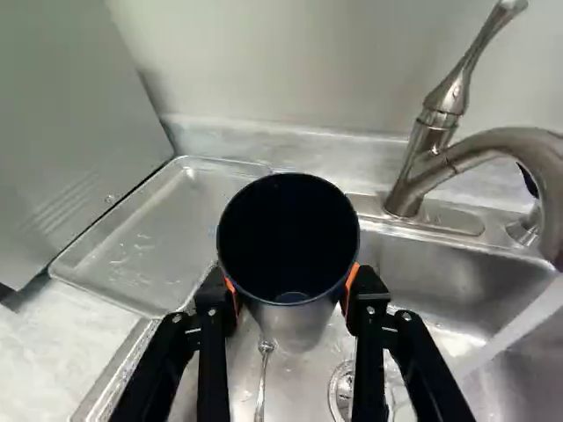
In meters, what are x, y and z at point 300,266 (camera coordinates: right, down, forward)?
(0.011, 0.047, 0.207)

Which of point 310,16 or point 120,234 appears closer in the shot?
point 310,16

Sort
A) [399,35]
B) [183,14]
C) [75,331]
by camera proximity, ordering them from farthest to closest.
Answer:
[183,14], [399,35], [75,331]

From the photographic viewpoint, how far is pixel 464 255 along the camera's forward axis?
0.300 metres

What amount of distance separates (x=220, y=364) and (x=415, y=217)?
0.332 metres

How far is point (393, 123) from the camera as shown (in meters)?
0.351

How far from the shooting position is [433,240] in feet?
1.002

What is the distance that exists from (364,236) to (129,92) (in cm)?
44.5

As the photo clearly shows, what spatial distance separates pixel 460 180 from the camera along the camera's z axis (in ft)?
1.134

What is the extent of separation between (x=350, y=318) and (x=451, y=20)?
37.1 centimetres

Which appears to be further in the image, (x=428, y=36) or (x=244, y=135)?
(x=244, y=135)

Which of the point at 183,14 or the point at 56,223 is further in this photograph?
the point at 183,14

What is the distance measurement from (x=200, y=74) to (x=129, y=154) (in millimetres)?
193

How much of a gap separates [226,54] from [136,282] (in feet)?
1.258

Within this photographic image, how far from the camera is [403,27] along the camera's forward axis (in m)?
0.266

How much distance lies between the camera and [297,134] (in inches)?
15.32

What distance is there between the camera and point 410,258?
0.331 metres

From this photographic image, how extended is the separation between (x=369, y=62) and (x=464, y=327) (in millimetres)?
468

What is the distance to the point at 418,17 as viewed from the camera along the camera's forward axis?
0.835ft

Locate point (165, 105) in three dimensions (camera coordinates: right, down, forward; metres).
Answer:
(-0.266, -0.246, 0.443)

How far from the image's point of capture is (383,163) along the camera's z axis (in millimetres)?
377

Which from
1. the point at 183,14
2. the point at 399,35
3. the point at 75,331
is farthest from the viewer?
the point at 183,14

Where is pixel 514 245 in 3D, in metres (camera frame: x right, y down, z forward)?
(0.324, 0.038, 0.290)
